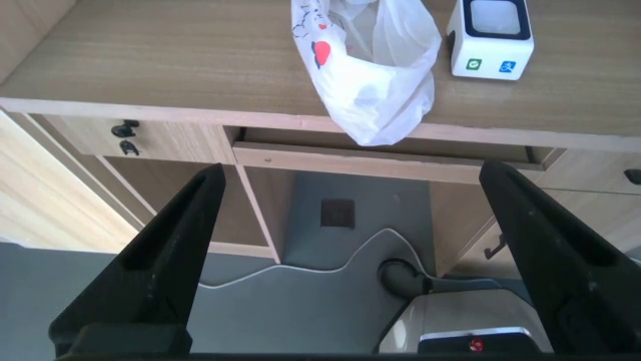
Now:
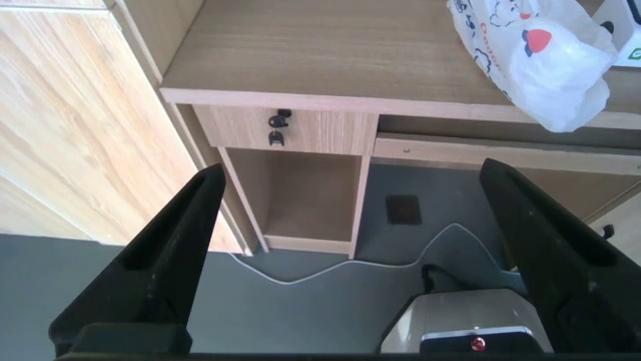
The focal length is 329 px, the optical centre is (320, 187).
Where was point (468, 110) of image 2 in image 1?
[299, 121]
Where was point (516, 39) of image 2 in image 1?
[309, 50]
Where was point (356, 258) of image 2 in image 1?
[283, 262]
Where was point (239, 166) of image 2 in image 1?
[128, 174]
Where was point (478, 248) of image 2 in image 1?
[407, 253]
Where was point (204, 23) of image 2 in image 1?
[61, 32]
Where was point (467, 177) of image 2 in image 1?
[403, 183]
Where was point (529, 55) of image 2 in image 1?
[318, 67]
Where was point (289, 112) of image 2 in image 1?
[137, 122]
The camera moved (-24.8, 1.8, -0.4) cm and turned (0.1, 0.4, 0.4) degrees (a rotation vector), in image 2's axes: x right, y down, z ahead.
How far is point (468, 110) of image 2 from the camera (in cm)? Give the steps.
Match in image 1: (299, 121)
Lens distortion: small
Without the rotation = (299, 121) rotated by (-0.1, -0.4, -0.4) degrees = (296, 122)
Parallax in x = 296 - 468 = -172 px
Pixels from centre = 296 - 320 = -24 px
Depth = (focal length · move right - pixels from centre · move ahead) / parallax = (329 · (-24.8) - (-24) · (-0.4)) / (-172) = (-8159.2 - 9.6) / (-172) = -8168.8 / (-172) = 47.5 cm
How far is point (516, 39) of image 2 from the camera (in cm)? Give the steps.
Match in image 1: (309, 50)
Lens distortion: small
Without the rotation = (309, 50) rotated by (-0.1, -0.4, -0.4) degrees = (306, 51)
Parallax in x = 306 - 516 = -210 px
Pixels from centre = 306 - 320 = -14 px
Depth = (focal length · move right - pixels from centre · move ahead) / parallax = (329 · (-24.8) - (-14) · (-0.4)) / (-210) = (-8159.2 - 5.6) / (-210) = -8164.8 / (-210) = 38.9 cm
